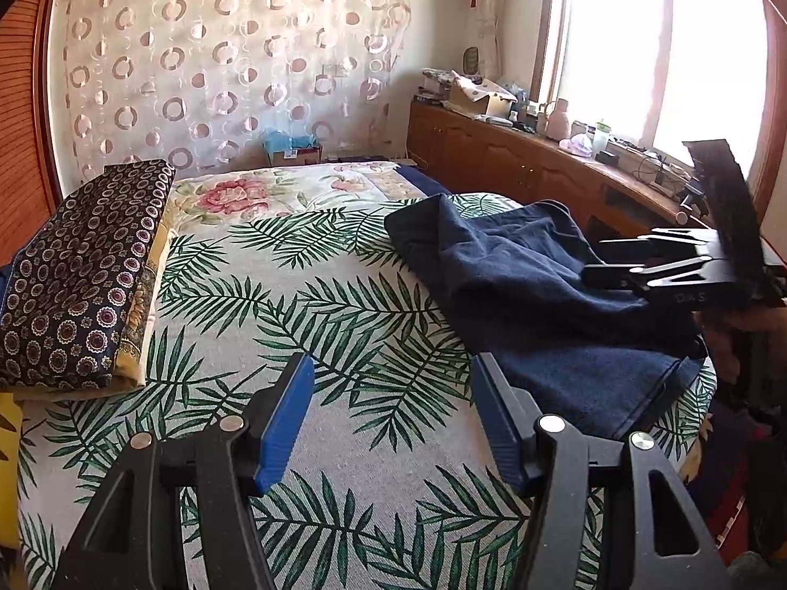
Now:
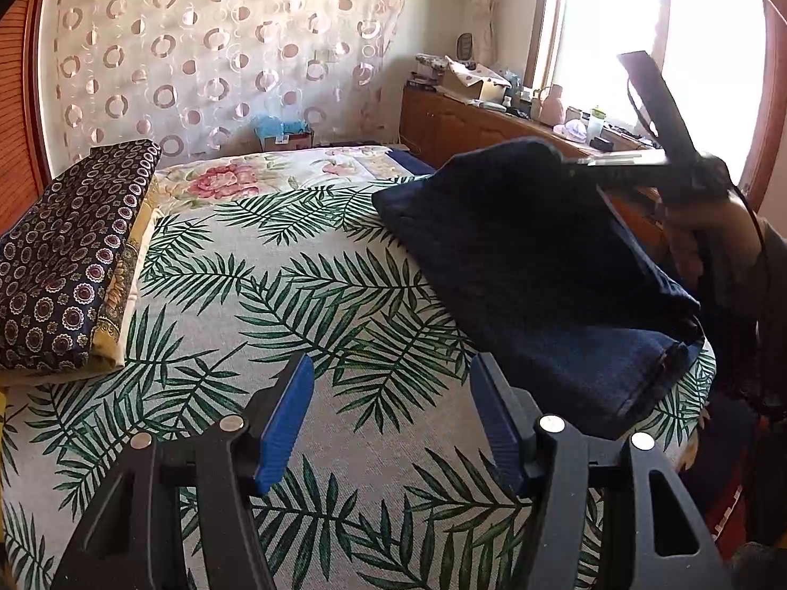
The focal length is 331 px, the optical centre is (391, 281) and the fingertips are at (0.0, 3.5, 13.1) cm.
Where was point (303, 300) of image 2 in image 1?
[319, 324]
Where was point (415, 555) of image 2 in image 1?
[426, 563]
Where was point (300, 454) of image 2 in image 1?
[318, 470]
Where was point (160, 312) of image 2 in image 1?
[179, 333]
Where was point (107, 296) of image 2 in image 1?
[128, 318]
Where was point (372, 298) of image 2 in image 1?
[385, 323]
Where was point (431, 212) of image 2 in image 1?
[441, 237]
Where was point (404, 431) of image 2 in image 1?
[416, 450]
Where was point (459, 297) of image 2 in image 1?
[468, 322]
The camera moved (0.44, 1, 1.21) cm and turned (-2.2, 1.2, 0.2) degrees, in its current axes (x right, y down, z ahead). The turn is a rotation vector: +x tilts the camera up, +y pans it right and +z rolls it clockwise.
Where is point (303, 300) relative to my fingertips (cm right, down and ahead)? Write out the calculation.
Match in image 1: (319, 324)
Lens distortion: small
Corrected for the turn = (319, 324) rotated by (2.2, -1.2, -0.2) degrees = (312, 312)
Parallax in y = 312 - 300 = 12 px
Pixels from centre = 312 - 281 = 31 px
Depth = (focal length × move down - pixels from centre × move ahead) / parallax = (331 × 1 - 31 × 1.21) / 12 = (331 - 37.51) / 12 = 293.49 / 12 = 24.5 cm
Right of the camera ≈ -6.7 cm
Down from the camera ≈ 1.4 cm
Offset = (right, down, depth) - fingertips = (-6.7, 1.4, 24.5) - (0.0, 3.5, 13.1) = (-6.7, -2.1, 11.4) cm
Between the fingers? no
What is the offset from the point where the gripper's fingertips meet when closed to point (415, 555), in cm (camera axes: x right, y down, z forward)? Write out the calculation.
Match in image 1: (426, 563)
Lens distortion: too large to triangulate
Depth ≈ 11.7 cm
Right of the camera ≈ 1.2 cm
Down from the camera ≈ 13.0 cm
Offset = (right, down, depth) - fingertips = (1.2, 13.0, 11.7) - (0.0, 3.5, 13.1) = (1.2, 9.5, -1.4) cm
Between the fingers? no
